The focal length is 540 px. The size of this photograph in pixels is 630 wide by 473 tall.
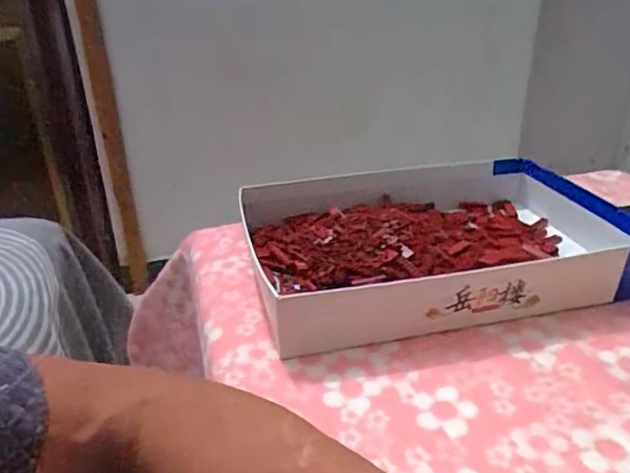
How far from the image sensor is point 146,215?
0.986m

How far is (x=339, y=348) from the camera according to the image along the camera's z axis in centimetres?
44.2

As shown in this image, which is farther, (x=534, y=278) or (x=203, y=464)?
(x=534, y=278)

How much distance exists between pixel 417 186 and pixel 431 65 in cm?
19.4

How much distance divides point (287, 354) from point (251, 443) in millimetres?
154

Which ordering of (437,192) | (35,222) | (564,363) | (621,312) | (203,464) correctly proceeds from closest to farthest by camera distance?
(203,464), (564,363), (621,312), (437,192), (35,222)

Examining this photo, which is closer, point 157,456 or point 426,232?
point 157,456

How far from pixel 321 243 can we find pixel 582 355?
0.803 ft

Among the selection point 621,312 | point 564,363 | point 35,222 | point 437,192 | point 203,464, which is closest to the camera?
point 203,464

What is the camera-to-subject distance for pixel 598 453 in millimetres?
345

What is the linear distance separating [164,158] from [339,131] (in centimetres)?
31.8

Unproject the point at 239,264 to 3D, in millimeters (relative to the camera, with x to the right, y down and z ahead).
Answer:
(-77, 28, 555)

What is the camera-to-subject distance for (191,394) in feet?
1.033

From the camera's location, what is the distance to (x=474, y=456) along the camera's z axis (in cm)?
34.4

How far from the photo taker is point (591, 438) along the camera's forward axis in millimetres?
357

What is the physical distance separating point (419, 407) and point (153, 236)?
0.769 metres

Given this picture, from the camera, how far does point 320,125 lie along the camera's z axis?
0.536m

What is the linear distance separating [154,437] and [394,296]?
20.8 cm

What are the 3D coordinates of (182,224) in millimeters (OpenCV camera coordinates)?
(-228, -21, 931)

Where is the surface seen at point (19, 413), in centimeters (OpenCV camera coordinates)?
(-14.1, 8.5, 25.9)

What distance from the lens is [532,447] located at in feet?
1.148

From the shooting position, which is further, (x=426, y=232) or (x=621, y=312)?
(x=426, y=232)

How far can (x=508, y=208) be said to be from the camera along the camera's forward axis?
66.5 cm
